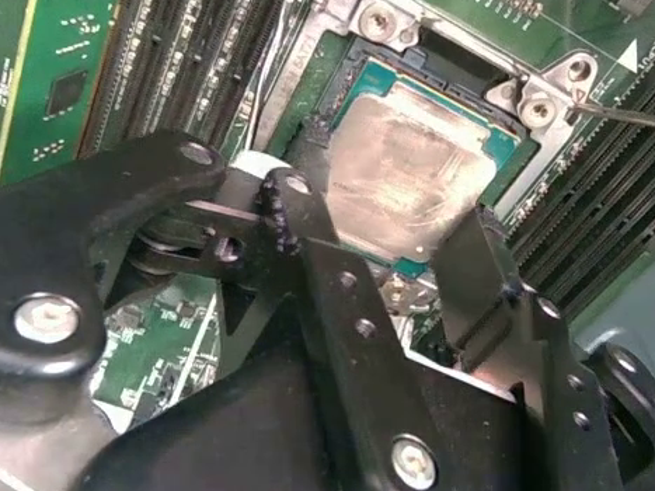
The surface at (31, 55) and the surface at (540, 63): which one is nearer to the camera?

surface at (31, 55)

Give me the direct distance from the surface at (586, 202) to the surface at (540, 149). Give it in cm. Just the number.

2.4

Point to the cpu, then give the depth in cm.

(408, 170), 14.1 cm

